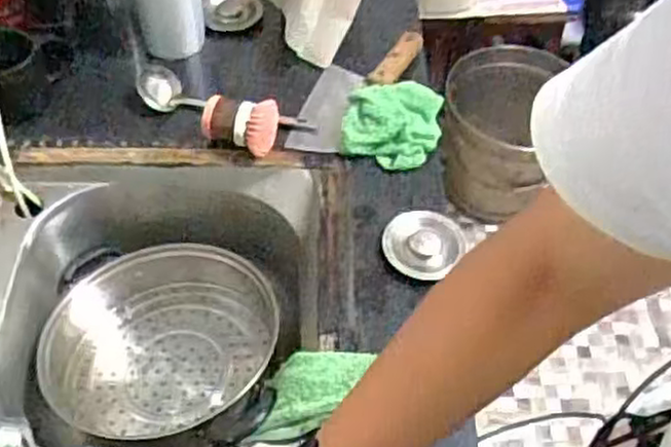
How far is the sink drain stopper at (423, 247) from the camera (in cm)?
77.5
